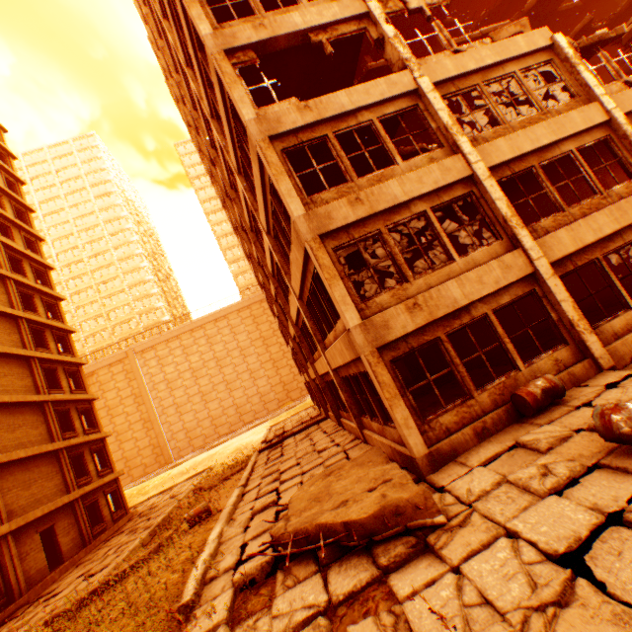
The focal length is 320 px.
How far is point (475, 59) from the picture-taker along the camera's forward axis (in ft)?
30.8

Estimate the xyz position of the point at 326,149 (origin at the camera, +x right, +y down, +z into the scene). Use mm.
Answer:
(330, -5290, 10047)

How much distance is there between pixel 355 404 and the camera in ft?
37.3

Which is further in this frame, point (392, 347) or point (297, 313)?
point (297, 313)

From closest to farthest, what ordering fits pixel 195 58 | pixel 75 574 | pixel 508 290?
pixel 508 290
pixel 195 58
pixel 75 574

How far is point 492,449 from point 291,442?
13811 millimetres

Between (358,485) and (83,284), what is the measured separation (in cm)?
7123

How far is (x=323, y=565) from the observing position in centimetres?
533

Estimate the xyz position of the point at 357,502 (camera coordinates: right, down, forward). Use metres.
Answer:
(0.75, 3.31, 5.62)

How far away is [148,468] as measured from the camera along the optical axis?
46.0 m

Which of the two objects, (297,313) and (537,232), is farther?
(297,313)

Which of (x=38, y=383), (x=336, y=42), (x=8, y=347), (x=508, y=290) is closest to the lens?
(x=508, y=290)

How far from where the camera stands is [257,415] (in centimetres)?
4903

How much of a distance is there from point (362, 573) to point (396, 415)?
114 inches

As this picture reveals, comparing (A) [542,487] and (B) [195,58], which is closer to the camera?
(A) [542,487]

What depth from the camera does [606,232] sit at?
838cm

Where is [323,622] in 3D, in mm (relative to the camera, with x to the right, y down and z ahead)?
(97, 4029, 4152)

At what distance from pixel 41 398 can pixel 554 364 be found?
25.8 meters

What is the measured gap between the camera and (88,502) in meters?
19.9

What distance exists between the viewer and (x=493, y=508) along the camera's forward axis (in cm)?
457

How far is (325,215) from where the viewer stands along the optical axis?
25.4 ft

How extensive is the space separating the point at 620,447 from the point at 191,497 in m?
21.4

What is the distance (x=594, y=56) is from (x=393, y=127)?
56.9ft
